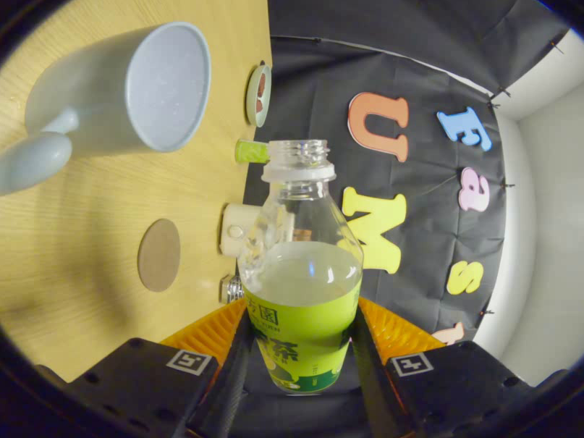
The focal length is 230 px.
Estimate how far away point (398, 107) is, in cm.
86.2
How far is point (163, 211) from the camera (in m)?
0.297
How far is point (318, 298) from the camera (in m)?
0.091
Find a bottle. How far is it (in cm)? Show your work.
Location: (302, 254)
Opposite edges: (238, 266), (362, 266)
Size in pixels = 362 - 238 = 124 px
True size ≈ 5.7 cm
Distance = focal length · true size / size in pixels = 230 · 5.7 / 124 = 10.6 cm
